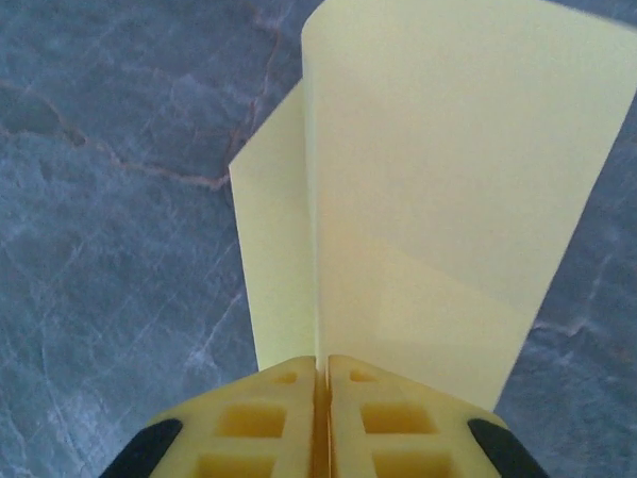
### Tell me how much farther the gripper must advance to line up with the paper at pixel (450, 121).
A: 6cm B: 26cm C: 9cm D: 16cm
A: 6cm

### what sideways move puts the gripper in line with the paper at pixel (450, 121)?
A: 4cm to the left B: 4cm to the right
B: 4cm to the right

